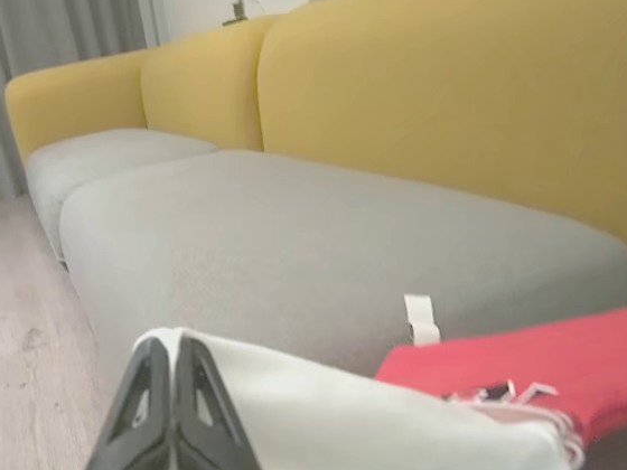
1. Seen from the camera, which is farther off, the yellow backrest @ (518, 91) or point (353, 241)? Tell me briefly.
The yellow backrest @ (518, 91), by depth.
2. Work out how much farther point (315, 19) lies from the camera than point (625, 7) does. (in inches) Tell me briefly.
About 23.0 inches.
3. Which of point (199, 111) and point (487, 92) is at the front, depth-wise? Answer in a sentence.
Point (487, 92) is nearer the lens.
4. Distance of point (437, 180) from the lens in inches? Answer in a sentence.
It's about 40.6 inches away.
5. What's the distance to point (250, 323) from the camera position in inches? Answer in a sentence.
It's roughly 21.2 inches from the lens.
